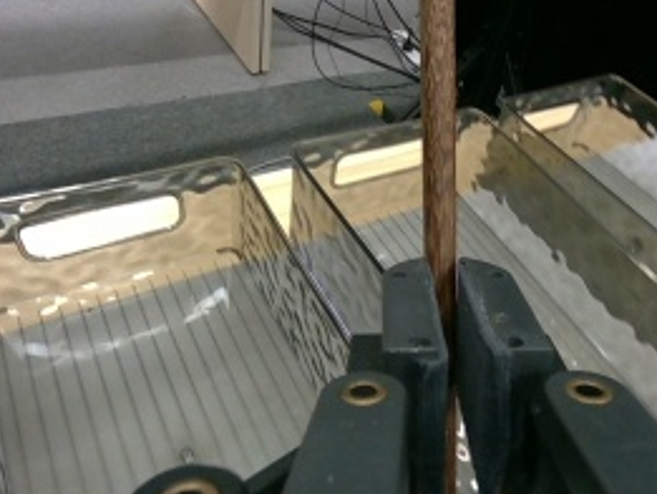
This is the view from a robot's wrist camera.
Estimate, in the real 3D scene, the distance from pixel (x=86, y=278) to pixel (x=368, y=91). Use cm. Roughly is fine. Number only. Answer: 158
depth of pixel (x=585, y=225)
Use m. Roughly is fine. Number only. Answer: 0.33
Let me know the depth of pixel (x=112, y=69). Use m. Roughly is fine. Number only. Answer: 1.72
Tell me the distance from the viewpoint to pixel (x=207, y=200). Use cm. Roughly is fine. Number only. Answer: 34
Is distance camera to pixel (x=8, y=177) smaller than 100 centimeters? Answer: no
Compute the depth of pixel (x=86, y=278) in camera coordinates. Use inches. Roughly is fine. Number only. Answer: 13
